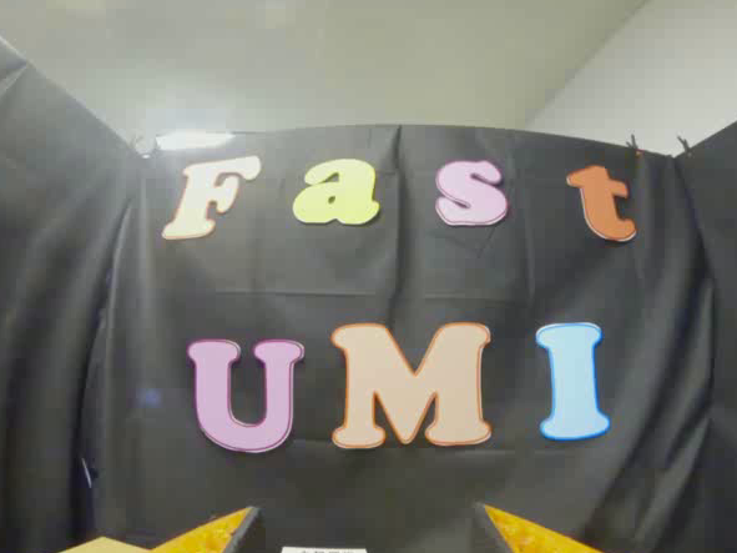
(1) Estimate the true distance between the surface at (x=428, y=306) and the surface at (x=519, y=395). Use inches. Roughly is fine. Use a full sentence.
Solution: The straight-line distance between the surface at (x=428, y=306) and the surface at (x=519, y=395) is 14 inches.
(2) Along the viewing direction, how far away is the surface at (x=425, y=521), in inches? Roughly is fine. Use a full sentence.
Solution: In this image, the depth of the surface at (x=425, y=521) is roughly 31 inches.
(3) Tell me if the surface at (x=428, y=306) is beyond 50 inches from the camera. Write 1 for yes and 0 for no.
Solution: 0
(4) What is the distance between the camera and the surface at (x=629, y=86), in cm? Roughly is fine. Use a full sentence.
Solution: Seen from the camera, the surface at (x=629, y=86) lies at a depth of 131 centimetres.
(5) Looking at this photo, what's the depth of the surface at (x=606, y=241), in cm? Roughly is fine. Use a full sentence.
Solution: The range from the camera to the surface at (x=606, y=241) is 106 centimetres.
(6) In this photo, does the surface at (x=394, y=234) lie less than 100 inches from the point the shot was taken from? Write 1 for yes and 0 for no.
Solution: 1
